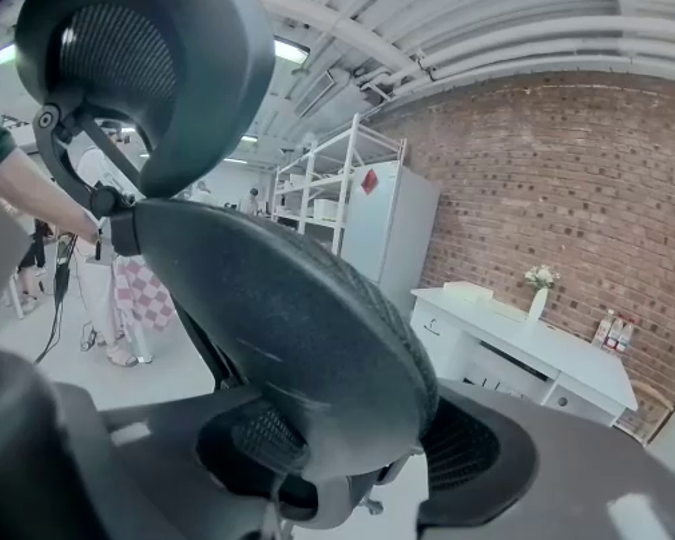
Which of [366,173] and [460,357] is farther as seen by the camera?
[366,173]

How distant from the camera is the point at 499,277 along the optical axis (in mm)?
1148

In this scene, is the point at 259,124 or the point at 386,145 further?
the point at 259,124

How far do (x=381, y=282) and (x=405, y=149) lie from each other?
1.427 metres

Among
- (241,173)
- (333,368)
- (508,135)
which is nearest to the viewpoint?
(333,368)

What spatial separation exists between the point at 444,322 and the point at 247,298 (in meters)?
1.131

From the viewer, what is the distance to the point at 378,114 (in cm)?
226.9

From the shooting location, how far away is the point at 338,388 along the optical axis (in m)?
0.061

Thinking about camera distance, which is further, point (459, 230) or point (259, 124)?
point (259, 124)

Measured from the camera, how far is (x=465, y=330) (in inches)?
33.72

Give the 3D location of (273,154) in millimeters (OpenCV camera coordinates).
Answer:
(-1624, -2843, 4610)

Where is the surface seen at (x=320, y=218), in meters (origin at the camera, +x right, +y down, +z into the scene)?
(-0.192, -0.556, 2.167)

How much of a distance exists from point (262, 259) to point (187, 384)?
2128mm

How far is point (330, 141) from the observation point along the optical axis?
1.933 metres

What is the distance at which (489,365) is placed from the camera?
103.1 centimetres

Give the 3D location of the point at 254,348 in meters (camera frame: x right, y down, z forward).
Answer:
(-0.029, 0.027, 0.066)

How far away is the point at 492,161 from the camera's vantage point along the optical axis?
1.148 m

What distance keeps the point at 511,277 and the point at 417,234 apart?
0.765m

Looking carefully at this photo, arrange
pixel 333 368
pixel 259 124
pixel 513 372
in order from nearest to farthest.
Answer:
pixel 333 368
pixel 513 372
pixel 259 124

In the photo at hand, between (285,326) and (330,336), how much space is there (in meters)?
0.015

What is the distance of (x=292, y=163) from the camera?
3134 mm

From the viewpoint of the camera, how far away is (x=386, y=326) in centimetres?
5.9
